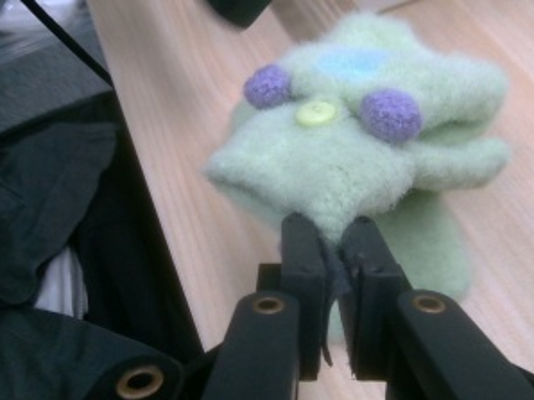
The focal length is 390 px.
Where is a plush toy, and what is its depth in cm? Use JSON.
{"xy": [362, 113], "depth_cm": 9.1}
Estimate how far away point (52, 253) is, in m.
0.259
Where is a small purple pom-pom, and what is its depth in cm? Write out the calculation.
Position in the image: (389, 112)
Edge pixels: (361, 116), (420, 116)
Apparent size = 420 - 361 = 59 px
Physical size ≈ 1.3 cm
Distance from the camera = focal length * physical size / apparent size = 390 * 1.3 / 59 = 8.6 cm
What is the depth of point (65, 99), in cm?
106.2
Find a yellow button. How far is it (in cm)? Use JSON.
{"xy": [316, 112], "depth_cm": 9.4}
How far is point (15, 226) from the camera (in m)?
0.280
